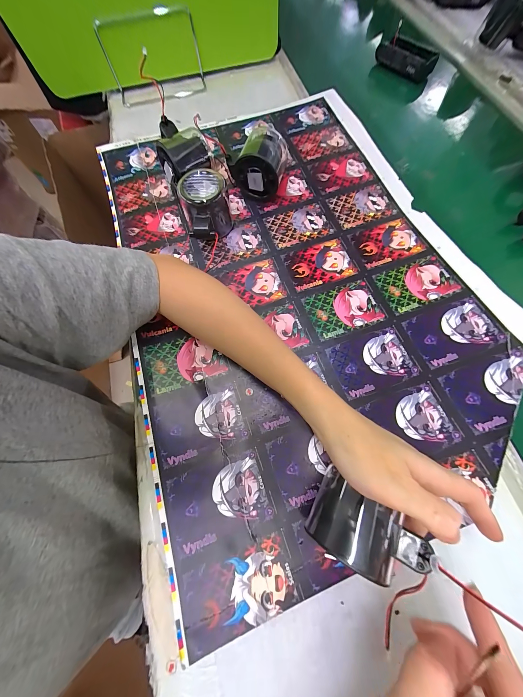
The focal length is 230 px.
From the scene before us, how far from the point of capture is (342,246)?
0.964 ft

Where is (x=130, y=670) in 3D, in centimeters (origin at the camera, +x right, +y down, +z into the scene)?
(-29.1, 71.6, 52.1)

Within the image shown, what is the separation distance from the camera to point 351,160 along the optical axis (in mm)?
333

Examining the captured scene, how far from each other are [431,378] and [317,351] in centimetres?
11.5

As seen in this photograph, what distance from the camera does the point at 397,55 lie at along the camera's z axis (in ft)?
1.363

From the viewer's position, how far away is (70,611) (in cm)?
17.0

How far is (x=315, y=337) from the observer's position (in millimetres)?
255

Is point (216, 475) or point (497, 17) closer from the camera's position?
point (216, 475)

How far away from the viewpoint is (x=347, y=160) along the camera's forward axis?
0.335m

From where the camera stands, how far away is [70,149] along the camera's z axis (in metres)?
0.806

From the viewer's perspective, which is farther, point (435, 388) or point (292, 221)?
point (292, 221)

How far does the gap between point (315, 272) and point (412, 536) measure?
254mm

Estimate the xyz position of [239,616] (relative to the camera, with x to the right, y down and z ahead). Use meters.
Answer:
(-0.016, 0.196, 0.171)

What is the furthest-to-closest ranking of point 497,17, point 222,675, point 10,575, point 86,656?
point 497,17, point 86,656, point 222,675, point 10,575

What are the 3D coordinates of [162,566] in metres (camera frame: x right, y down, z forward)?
(-0.080, 0.176, 0.189)

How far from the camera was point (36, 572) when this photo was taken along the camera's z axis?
15.3 cm

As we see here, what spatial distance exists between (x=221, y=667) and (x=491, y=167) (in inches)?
32.51

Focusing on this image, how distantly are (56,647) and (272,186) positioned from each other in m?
0.463

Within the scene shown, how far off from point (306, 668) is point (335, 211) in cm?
44.4

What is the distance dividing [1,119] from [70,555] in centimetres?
186.1

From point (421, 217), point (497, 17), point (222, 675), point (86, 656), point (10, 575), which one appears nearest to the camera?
point (10, 575)

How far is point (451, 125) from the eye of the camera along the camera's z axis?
0.511 meters

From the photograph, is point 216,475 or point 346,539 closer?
point 346,539
